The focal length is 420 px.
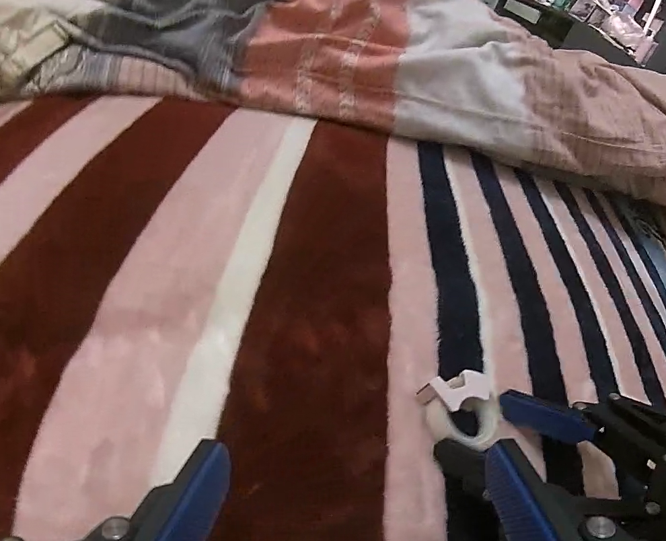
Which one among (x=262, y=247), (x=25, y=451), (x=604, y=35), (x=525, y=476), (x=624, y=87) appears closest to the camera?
(x=525, y=476)

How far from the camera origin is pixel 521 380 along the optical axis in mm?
234

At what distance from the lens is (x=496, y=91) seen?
40.7cm

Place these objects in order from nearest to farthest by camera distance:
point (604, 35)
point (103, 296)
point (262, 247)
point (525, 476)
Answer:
point (525, 476), point (103, 296), point (262, 247), point (604, 35)

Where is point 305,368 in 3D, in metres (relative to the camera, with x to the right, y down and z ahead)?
(-0.014, 0.047, 0.195)

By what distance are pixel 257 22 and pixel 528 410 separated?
408 millimetres

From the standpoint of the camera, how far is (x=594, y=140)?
41.7 cm

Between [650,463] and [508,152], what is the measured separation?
1.228 feet

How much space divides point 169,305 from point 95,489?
98 millimetres

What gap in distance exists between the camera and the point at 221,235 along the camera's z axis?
24.2 cm

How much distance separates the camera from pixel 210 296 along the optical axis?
20.9cm

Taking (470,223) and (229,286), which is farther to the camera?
(470,223)

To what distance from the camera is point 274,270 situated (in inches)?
9.23

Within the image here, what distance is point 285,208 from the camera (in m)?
0.278

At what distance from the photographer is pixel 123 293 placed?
0.194 meters

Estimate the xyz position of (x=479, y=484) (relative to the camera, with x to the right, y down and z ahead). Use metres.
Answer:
(0.063, 0.090, 0.152)

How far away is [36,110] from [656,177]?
2.520 ft

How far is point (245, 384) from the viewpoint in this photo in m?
0.180

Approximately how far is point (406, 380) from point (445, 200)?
20.1 centimetres

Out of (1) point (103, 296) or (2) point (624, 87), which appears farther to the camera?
(2) point (624, 87)

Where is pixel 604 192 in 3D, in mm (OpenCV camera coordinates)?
(444, -147, 574)

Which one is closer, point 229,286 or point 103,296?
point 103,296

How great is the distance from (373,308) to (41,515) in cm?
20.1
